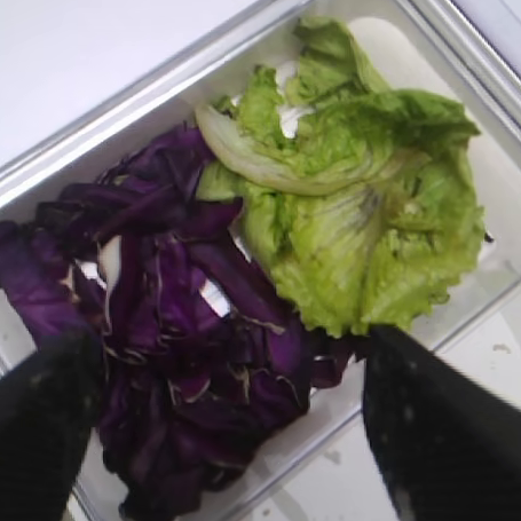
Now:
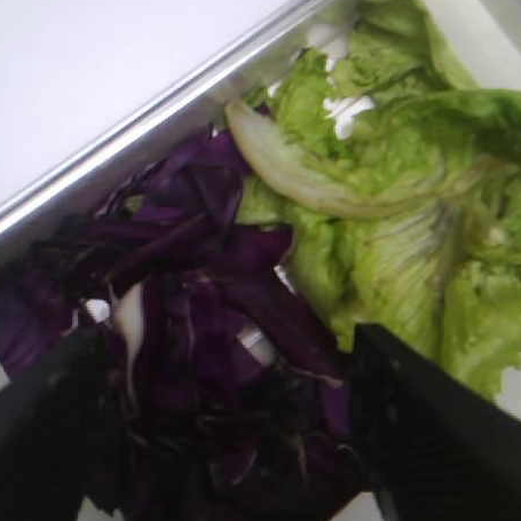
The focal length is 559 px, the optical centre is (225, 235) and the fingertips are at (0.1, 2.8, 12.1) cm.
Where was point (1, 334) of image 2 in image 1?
[12, 277]
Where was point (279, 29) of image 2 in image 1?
[237, 49]
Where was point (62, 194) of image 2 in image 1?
[64, 165]
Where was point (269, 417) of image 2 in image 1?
[218, 346]
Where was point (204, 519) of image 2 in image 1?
[162, 432]
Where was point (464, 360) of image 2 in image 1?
[376, 301]
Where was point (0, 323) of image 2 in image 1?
[12, 268]
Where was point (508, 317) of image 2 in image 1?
[414, 268]
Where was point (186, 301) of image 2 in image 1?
[157, 256]
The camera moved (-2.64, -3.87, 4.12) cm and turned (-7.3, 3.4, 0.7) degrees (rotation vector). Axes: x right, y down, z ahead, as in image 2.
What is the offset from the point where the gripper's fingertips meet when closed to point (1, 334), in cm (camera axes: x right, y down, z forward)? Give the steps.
Match in image 1: (12, 277)
Lens distortion: small
Corrected for the turn = (12, 277) rotated by (7.3, -3.4, -0.7) degrees = (-26, 209)
Parallax in y = 209 - 334 = -125 px
Pixels from centre = 209 - 235 = -26 px
Depth = (focal length · move down - pixels from centre · move ahead) / parallax = (559 · (-3.87) - (-26) · 4.12) / (-125) = (-2163.33 - (-107.12)) / (-125) = -2056.21 / (-125) = 16.4 cm
Right of the camera = (x - centre x) · depth / focal length = (1 - 225) · 16.4 / 559 = -6.6 cm
Down from the camera = (y - centre y) · depth / focal length = (334 - 235) · 16.4 / 559 = 2.9 cm
From the fingertips = (right, down, depth) - fingertips = (-6.6, 2.9, 16.4) - (0.1, 2.8, 12.1) = (-6.7, 0.1, 4.3) cm
Between the fingers? no
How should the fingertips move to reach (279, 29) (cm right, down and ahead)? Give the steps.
Match in image 1: (237, 49)
Lens distortion: small
Corrected for the turn = (237, 49) rotated by (7.3, -3.4, -0.7) degrees = (201, -34)
Parallax in x = 201 - 279 = -78 px
Pixels from centre = 201 - 225 = -24 px
Depth = (focal length · move right - pixels from centre · move ahead) / parallax = (559 · (-2.64) - (-24) · 4.12) / (-78) = (-1475.76 - (-98.88)) / (-78) = -1376.88 / (-78) = 17.7 cm
Right of the camera = (x - centre x) · depth / focal length = (279 - 225) · 17.7 / 559 = 1.7 cm
Down from the camera = (y - centre y) · depth / focal length = (29 - 235) · 17.7 / 559 = -6.5 cm
From the fingertips = (right, down, depth) - fingertips = (1.7, -6.5, 17.7) - (0.1, 2.8, 12.1) = (1.6, -9.3, 5.6) cm
Between the fingers? no
